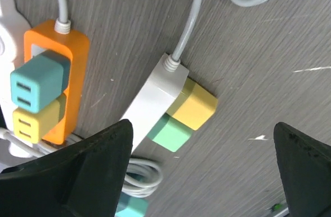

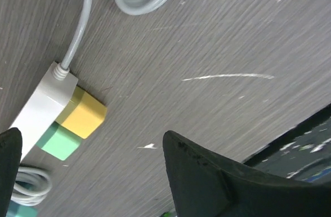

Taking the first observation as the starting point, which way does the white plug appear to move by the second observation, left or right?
Left
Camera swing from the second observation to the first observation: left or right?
Left
